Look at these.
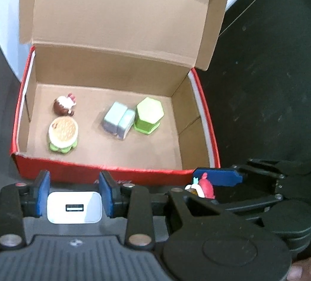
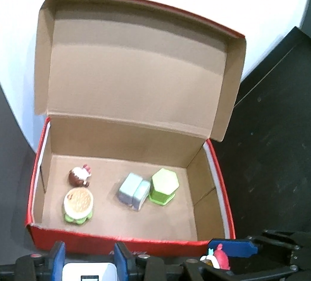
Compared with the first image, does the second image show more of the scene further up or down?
up

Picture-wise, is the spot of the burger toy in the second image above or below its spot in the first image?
below

